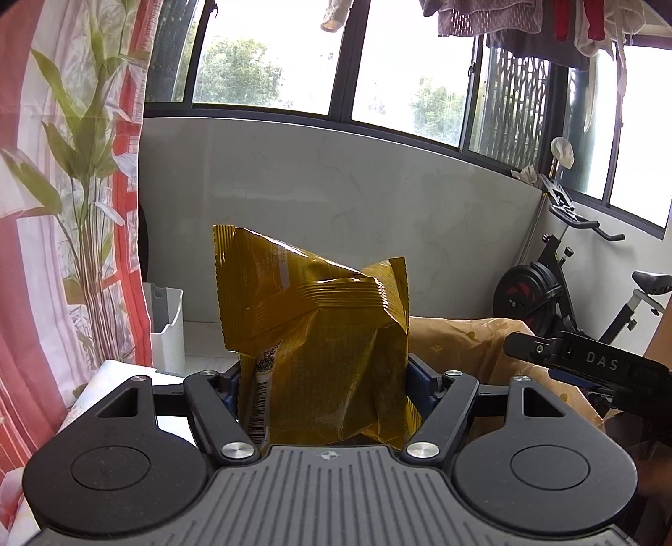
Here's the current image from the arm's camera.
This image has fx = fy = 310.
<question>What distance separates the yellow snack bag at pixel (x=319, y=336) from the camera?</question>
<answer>0.11 meters</answer>
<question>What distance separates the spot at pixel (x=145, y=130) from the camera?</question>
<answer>1.06 meters</answer>
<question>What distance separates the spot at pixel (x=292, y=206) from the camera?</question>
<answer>1.36 meters</answer>
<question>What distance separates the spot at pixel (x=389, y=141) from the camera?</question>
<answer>1.32 meters</answer>
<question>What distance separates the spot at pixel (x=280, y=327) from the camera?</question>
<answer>0.12 meters</answer>
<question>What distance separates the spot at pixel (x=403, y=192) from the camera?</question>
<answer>1.44 meters</answer>
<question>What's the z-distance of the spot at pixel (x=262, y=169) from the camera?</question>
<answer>1.26 meters</answer>
